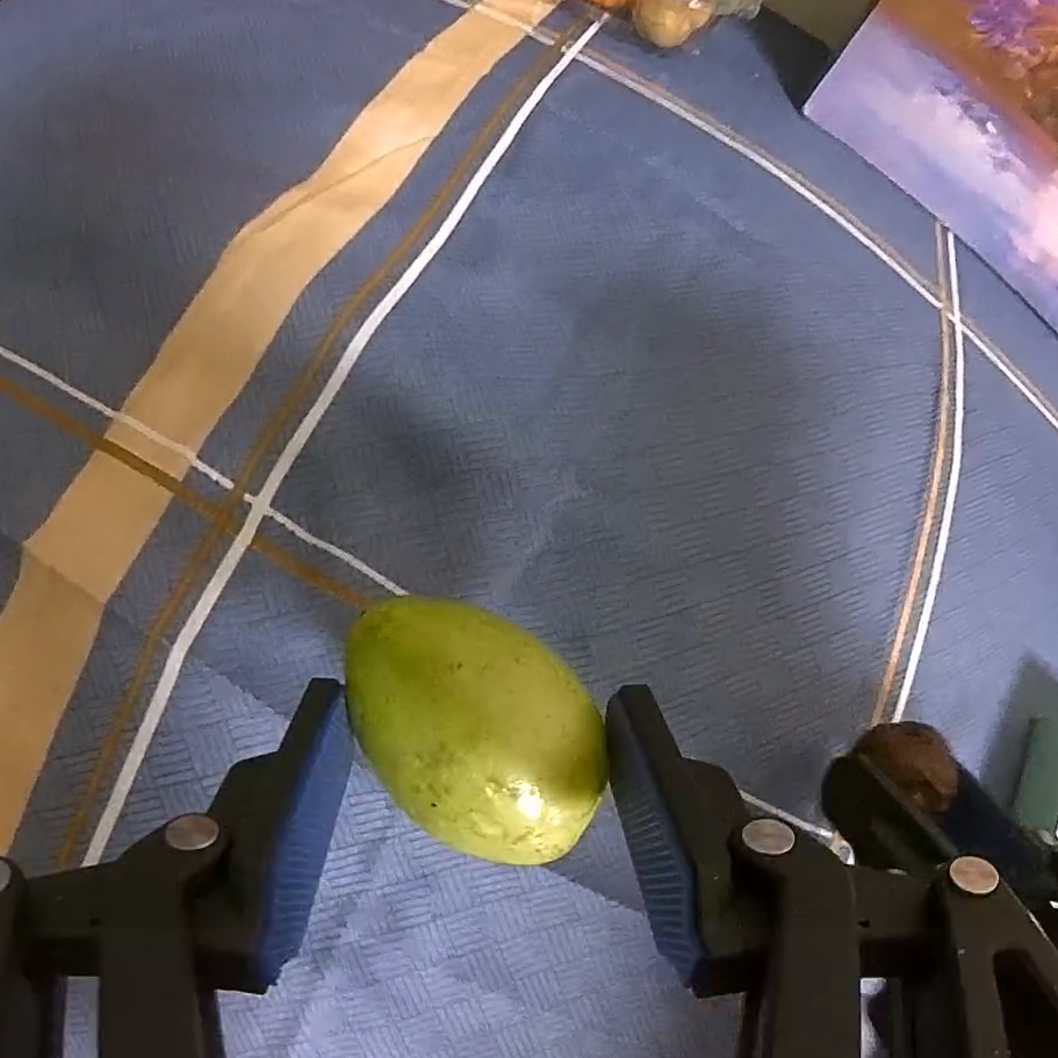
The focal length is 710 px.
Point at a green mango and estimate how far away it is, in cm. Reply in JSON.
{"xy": [475, 732], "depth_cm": 10.3}
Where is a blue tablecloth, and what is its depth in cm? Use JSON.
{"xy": [574, 295], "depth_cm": 20.3}
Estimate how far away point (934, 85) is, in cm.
23.1
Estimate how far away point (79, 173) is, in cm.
17.8
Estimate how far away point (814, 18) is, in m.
0.30
